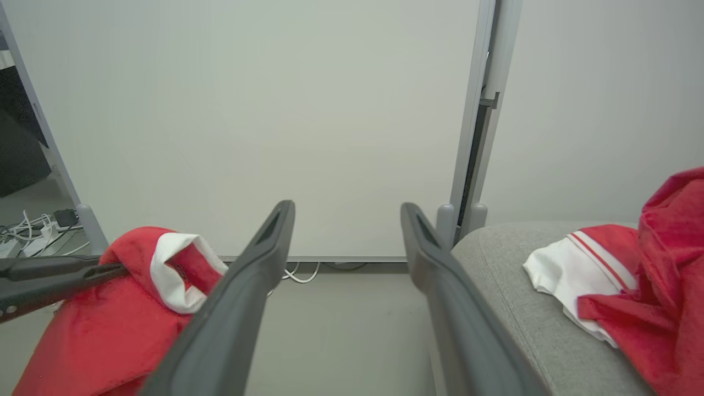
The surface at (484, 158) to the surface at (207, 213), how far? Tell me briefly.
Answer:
0.701 meters or so.
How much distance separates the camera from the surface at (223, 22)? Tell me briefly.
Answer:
The surface at (223, 22) sits about 0.511 meters away.
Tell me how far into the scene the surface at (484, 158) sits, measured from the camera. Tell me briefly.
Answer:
Roughly 0.621 meters.
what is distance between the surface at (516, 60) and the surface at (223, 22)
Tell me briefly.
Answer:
I'd say 0.580 meters.
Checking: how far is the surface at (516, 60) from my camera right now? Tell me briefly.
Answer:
0.526 meters, roughly.
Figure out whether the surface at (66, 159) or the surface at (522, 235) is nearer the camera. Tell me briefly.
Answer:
Closer: the surface at (522, 235)
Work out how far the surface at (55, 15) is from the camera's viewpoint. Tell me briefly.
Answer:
Around 0.505 meters.
